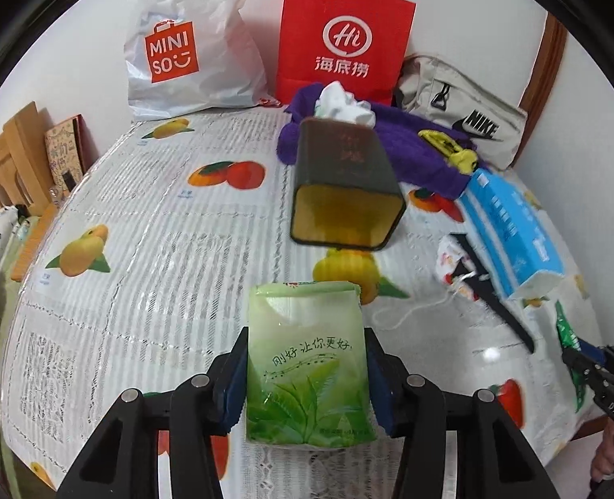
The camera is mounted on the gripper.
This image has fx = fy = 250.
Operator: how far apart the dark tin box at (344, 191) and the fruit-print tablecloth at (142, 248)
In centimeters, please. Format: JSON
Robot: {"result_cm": 17}
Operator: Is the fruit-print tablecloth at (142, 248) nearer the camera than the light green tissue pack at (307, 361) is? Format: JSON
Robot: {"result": false}
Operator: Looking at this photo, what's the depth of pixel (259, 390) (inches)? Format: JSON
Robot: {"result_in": 3}
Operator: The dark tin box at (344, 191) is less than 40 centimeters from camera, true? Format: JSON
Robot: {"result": true}
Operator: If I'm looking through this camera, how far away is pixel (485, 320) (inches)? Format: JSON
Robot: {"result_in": 7}
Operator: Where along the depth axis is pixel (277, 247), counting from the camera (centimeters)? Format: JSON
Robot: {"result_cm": 20}
